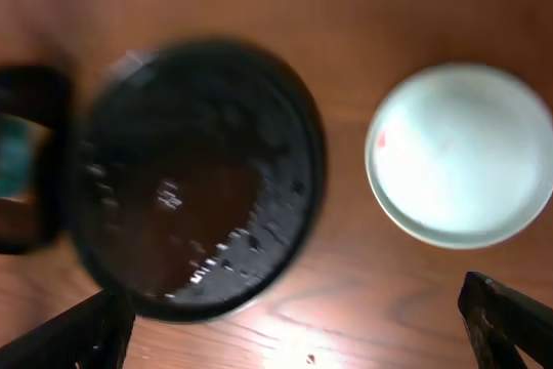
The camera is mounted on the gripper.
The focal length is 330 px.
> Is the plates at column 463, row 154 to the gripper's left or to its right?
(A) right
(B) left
(A) right
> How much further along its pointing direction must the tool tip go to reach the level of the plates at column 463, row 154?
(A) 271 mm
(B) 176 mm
(A) 271 mm
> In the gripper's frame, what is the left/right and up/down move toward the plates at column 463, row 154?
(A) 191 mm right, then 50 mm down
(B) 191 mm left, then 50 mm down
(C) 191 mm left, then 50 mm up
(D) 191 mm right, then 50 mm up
(A) 191 mm right, then 50 mm down
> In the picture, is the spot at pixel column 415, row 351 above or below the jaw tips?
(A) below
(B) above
(A) below
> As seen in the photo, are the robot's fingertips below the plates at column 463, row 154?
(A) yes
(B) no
(A) yes
